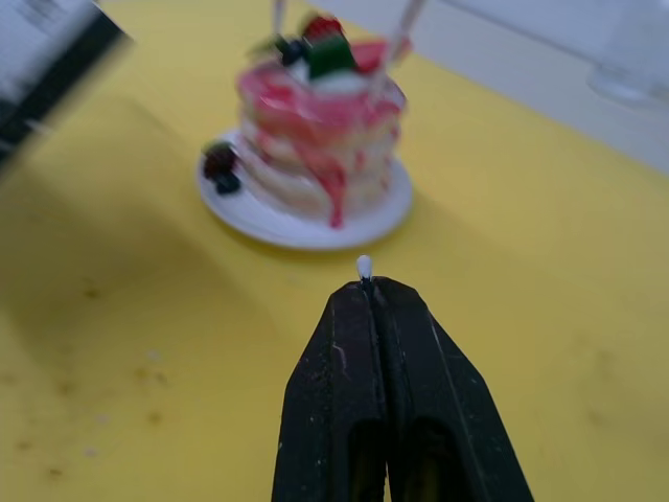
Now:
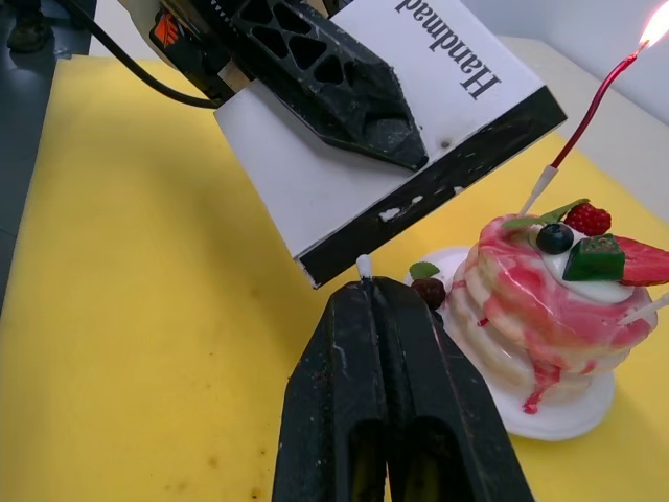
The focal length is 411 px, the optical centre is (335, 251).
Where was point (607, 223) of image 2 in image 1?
[336, 26]
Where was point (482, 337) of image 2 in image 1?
[270, 174]
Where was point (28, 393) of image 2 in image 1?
out of view
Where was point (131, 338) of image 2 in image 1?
out of view
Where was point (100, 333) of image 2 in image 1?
out of view
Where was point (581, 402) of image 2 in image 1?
[382, 205]
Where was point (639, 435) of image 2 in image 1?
[445, 221]
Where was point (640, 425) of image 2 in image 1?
[445, 213]
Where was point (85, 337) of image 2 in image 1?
out of view
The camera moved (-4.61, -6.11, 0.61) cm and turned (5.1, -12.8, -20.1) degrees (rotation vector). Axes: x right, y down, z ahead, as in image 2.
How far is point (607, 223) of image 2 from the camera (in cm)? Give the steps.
Match in image 1: (336, 26)
Lens distortion: small
Corrected for the turn = (336, 26) rotated by (-5.1, 12.8, 20.1) degrees = (498, 92)
Shift in y = 92 - 223 = -131 px
Pixels from centre = 92 - 251 = -159 px
Depth = (focal length * move down - pixels from centre * move ahead) / shift = (411 * (-6.11) - (-159) * 0.61) / (-131) = (-2511.21 - (-96.99)) / (-131) = -2414.22 / (-131) = 18.4 cm
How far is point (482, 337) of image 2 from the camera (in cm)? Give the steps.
Match in image 1: (270, 174)
Lens distortion: small
Corrected for the turn = (270, 174) rotated by (-5.1, 12.8, 20.1) degrees = (384, 210)
Shift in y = 210 - 337 = -127 px
Pixels from centre = 210 - 251 = -41 px
Depth = (focal length * move down - pixels from centre * move ahead) / shift = (411 * (-6.11) - (-41) * 0.61) / (-127) = (-2511.21 - (-25.01)) / (-127) = -2486.2 / (-127) = 19.6 cm
